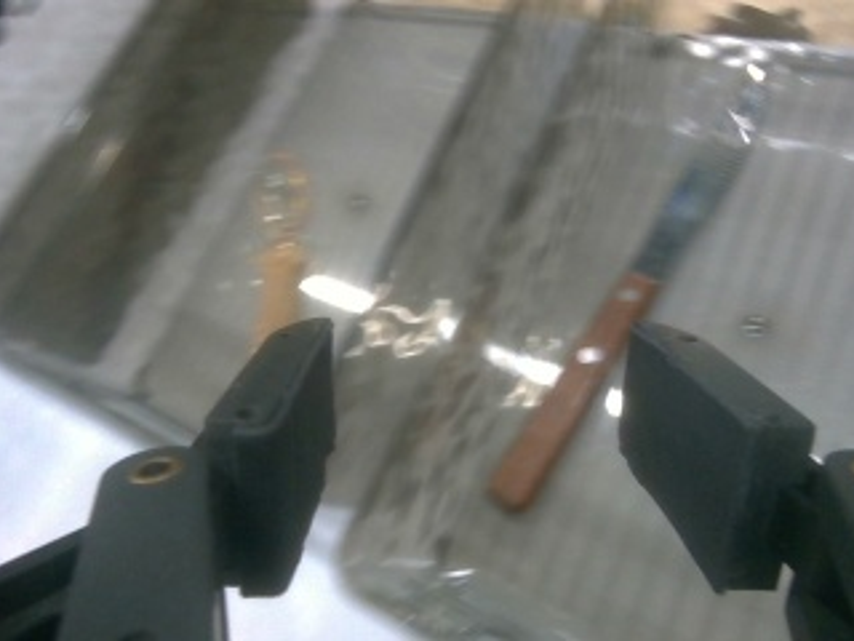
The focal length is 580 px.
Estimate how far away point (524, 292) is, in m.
0.24
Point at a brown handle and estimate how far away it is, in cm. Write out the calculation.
Pixel: (527, 463)
Edges: (502, 506), (640, 275)
Size in pixels = sqrt((640 - 502)^2 + (506 - 275)^2) = 269 px
Real size: about 10.4 cm
Distance from the camera = focal length * real size / size in pixels = 580 * 10.4 / 269 = 22.4 cm
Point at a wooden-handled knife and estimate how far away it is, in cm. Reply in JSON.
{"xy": [703, 185], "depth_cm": 23.6}
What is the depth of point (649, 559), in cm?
19.5
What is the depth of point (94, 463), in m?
0.28
